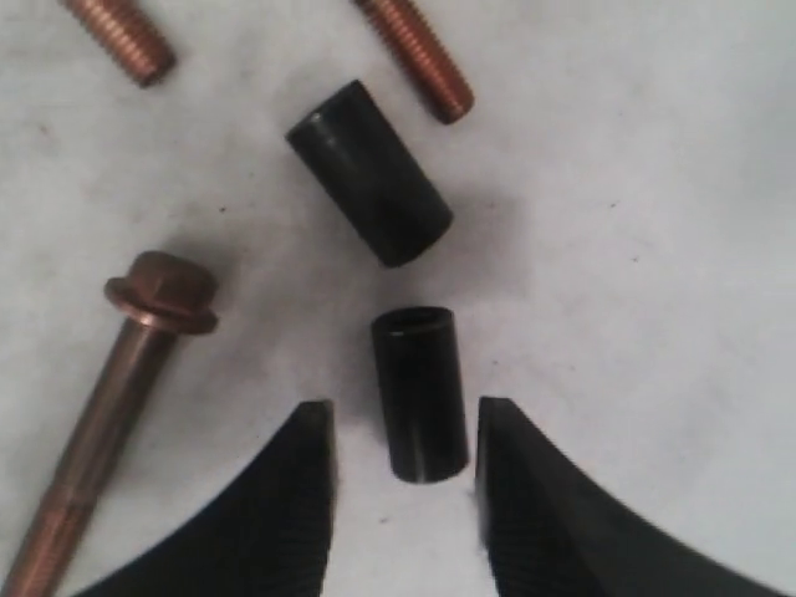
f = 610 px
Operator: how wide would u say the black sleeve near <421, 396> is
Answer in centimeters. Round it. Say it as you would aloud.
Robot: Two centimetres.
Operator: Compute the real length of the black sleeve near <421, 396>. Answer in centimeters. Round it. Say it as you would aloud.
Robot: Four centimetres.
